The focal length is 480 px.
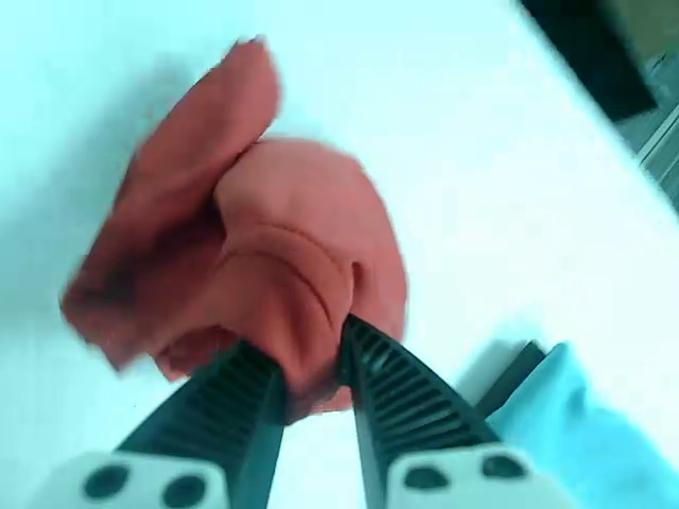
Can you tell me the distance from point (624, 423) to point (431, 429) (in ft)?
0.942

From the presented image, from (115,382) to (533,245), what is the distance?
28.6cm

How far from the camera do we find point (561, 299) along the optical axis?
1.147ft

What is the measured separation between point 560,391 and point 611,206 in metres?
0.158

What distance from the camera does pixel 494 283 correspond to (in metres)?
0.336

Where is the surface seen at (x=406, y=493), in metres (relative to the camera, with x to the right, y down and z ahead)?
(0.009, 0.036, 0.072)

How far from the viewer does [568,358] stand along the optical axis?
0.988 ft

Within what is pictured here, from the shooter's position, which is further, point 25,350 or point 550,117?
point 550,117

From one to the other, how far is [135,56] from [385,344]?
253 millimetres

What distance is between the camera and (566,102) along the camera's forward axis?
1.189 ft

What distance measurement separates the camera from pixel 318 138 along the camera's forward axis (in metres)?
0.309

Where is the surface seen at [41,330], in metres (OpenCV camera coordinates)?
(-0.167, 0.041, 0.261)

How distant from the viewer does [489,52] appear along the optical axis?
13.68 inches

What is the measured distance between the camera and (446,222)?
32.9 cm

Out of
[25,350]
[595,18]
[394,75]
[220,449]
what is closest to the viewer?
[220,449]

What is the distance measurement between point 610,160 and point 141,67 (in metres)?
0.337

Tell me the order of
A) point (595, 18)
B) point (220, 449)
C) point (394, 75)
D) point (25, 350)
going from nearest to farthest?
point (220, 449)
point (25, 350)
point (394, 75)
point (595, 18)

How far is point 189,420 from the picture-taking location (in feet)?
0.301

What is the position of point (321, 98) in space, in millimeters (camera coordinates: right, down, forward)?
(-18, -102, 312)

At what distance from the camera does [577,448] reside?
30.2cm

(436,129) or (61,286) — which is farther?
(436,129)

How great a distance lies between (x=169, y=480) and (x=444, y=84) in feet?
1.048

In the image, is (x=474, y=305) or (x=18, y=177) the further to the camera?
(x=474, y=305)
